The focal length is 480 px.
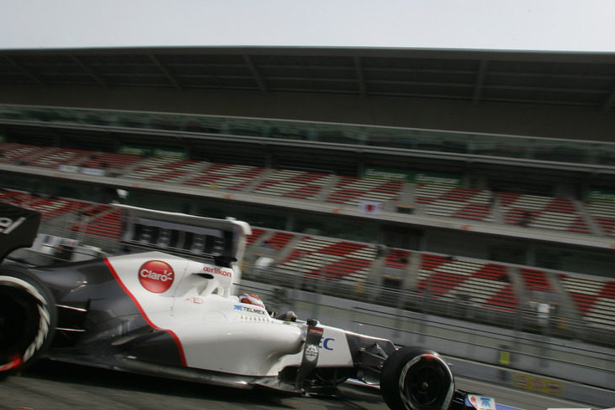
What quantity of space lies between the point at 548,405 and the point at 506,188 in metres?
12.4

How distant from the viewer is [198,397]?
379 cm

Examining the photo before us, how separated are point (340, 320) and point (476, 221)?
27.9ft

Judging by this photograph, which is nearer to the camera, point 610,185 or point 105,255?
point 105,255

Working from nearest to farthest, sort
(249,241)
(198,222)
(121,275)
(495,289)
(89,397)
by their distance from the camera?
(89,397)
(121,275)
(198,222)
(495,289)
(249,241)

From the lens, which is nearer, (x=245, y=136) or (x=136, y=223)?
(x=136, y=223)

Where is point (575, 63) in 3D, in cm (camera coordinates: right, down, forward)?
(953, -509, 1736)

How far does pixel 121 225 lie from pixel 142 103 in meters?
22.7

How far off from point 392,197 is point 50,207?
15.6 m

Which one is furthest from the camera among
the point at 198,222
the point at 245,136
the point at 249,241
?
the point at 245,136

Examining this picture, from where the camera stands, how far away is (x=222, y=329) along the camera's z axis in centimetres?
394

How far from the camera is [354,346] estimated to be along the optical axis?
4.94 metres

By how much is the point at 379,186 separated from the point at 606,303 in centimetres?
852

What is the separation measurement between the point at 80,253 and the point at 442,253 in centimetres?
1476

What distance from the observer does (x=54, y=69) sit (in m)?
26.1

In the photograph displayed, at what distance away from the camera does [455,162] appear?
19.1 metres

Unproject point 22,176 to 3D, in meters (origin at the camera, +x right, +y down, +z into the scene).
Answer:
(-14.46, -1.42, 23.42)

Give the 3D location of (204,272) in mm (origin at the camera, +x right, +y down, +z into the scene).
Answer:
(-900, 587, 4158)

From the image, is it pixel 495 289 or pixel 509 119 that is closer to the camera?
pixel 495 289

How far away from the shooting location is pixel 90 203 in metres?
21.4

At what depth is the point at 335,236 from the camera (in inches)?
716

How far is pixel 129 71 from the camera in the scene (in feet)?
80.7

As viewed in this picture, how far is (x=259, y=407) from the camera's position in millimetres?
3960
